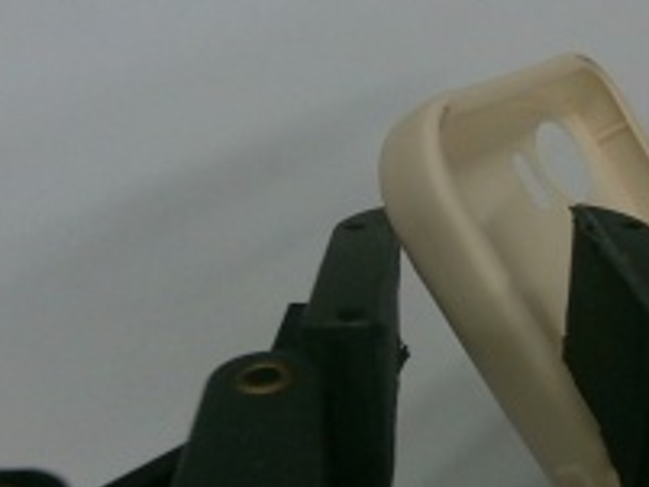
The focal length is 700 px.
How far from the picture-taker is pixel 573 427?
0.299ft

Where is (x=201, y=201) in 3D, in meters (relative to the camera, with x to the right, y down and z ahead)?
(-0.040, -0.014, 0.244)

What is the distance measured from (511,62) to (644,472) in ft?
0.768

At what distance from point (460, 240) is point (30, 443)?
16.1cm

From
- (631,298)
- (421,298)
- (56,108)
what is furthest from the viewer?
(56,108)

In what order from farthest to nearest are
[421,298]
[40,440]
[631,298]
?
1. [421,298]
2. [40,440]
3. [631,298]

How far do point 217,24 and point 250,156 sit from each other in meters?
0.061

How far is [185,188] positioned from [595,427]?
0.181 meters

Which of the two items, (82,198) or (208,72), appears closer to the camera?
(82,198)

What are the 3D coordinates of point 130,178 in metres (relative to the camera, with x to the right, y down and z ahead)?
(-0.063, -0.022, 0.246)

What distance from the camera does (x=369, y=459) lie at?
78mm

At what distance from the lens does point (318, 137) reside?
259 mm

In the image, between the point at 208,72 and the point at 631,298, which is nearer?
the point at 631,298

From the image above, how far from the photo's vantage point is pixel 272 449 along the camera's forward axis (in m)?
0.062

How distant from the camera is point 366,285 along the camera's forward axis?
0.278ft

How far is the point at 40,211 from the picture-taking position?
238mm

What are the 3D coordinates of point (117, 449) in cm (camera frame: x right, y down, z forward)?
(-5.7, 5.8, 20.9)

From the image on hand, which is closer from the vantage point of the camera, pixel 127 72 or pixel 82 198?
pixel 82 198

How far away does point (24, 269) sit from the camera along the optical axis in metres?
0.230

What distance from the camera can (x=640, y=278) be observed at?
7.9cm

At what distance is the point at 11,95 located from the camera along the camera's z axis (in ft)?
0.840

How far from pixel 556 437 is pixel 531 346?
13mm

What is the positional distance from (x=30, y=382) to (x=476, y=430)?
5.19 inches
